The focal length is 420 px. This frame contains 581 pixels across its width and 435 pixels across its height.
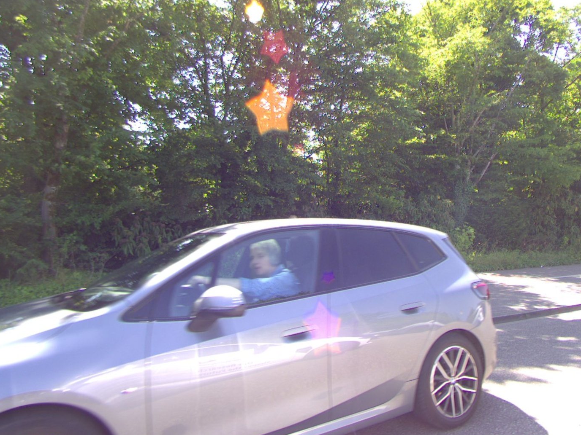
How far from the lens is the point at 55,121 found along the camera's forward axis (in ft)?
29.2

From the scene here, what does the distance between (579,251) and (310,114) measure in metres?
12.4

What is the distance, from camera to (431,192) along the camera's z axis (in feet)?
51.1

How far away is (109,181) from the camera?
983cm

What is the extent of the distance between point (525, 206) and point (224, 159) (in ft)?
44.7

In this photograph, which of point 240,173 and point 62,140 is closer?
point 62,140

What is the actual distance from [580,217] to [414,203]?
966 centimetres

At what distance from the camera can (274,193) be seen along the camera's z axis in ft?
40.7

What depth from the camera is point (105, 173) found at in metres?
9.11

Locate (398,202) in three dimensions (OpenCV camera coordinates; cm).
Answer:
(345, -46, 1307)

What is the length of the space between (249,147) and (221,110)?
2.00 metres

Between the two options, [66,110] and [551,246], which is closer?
[66,110]

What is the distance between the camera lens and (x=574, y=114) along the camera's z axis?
22.6 meters

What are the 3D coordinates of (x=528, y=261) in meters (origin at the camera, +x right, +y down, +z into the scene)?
(8.36, 1.50, 14.20)

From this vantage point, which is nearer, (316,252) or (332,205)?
(316,252)

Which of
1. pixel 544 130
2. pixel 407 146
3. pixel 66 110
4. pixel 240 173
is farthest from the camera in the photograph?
pixel 544 130

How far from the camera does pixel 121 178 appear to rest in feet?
30.4

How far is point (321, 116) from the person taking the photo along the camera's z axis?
37.1ft

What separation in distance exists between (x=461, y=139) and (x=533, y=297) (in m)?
11.3

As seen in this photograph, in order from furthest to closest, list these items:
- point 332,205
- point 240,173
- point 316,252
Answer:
point 332,205, point 240,173, point 316,252

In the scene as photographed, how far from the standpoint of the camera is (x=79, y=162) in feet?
29.0

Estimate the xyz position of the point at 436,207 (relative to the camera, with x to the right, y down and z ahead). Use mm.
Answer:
(5003, -340, 13980)

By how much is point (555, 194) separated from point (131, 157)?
1809cm
